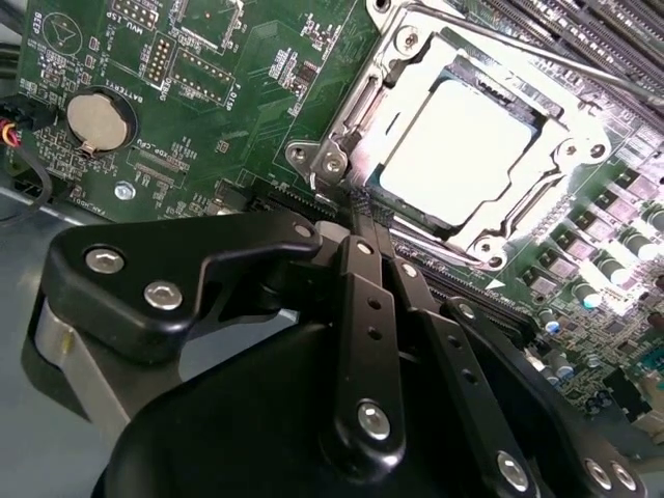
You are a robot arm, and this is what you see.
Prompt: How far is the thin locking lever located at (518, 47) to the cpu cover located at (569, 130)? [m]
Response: ~0.034 m.

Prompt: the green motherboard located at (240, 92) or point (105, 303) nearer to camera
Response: Point (105, 303).

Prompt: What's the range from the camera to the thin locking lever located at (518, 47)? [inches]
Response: ~5.1 in.

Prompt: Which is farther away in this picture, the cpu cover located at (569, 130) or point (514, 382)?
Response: The cpu cover located at (569, 130).

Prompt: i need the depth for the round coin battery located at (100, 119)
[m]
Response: ~0.139 m.

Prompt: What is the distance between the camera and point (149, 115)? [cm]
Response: ~14.5 cm.

